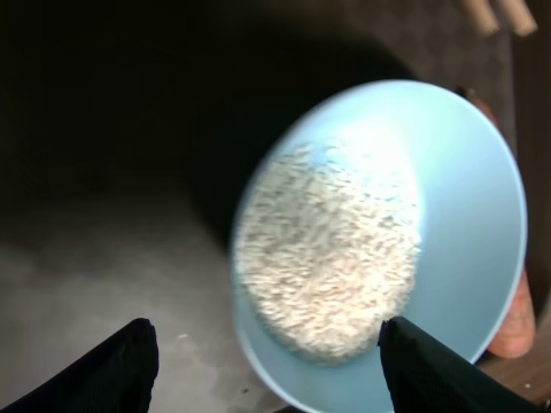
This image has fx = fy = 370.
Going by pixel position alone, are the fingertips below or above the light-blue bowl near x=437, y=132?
In the frame, the fingertips are below the light-blue bowl near x=437, y=132.

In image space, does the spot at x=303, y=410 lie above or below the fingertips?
In the photo, the spot at x=303, y=410 is below the fingertips.

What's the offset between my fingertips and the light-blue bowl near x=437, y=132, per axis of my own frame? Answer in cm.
To get to the light-blue bowl: 6.7 cm to the right, 3.5 cm up and 7.0 cm forward.

